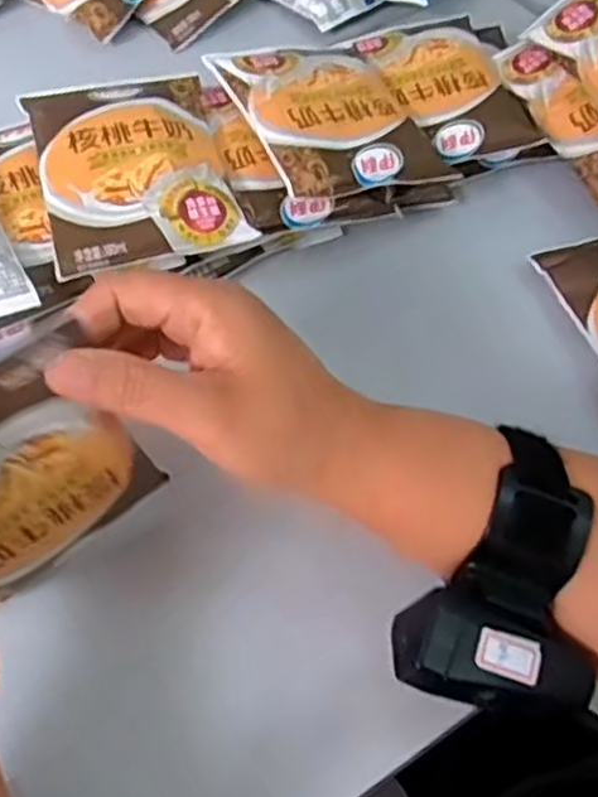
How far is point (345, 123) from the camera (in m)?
0.447
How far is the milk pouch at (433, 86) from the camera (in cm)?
50.5
